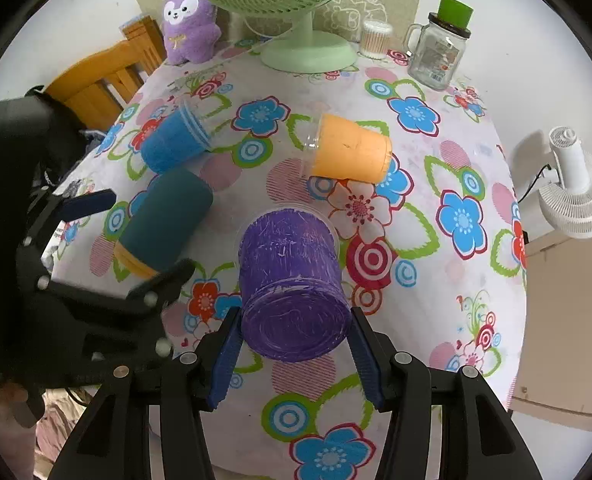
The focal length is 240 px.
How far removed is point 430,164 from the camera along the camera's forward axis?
0.25 m

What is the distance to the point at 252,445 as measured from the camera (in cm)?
16.5

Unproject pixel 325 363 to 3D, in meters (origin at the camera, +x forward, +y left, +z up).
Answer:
(0.191, -0.027, -0.111)

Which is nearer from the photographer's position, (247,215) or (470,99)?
(247,215)

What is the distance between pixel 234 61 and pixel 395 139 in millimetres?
331

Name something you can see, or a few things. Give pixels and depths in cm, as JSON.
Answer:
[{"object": "tilted purple cup", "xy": [293, 286], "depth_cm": 8.9}]

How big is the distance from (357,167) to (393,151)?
0.299 ft

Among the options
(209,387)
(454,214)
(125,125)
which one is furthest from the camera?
(125,125)

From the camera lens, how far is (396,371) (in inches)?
2.58

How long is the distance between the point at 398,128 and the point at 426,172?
7.3 cm

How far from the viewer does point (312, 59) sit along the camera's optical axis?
306 mm

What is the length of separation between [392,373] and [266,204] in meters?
0.20

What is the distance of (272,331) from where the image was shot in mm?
97

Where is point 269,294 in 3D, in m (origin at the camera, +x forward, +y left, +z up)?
(0.090, 0.010, -0.021)

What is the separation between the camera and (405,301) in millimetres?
203

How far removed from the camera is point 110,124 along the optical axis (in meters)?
0.61

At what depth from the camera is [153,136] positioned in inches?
8.57

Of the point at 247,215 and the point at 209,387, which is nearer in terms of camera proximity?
the point at 209,387
